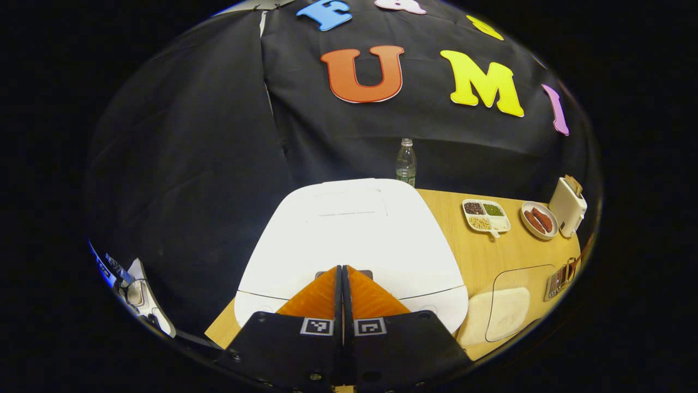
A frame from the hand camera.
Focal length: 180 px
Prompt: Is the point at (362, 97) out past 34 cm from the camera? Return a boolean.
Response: True

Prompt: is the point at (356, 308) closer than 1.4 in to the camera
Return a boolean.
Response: False

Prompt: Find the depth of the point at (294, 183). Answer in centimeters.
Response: 79.2 cm.

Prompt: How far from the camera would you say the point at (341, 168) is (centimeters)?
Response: 66.5 cm.

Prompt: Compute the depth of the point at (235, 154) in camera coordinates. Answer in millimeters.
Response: 536 mm.

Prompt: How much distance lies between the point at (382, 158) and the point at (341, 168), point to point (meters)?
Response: 0.168 m.

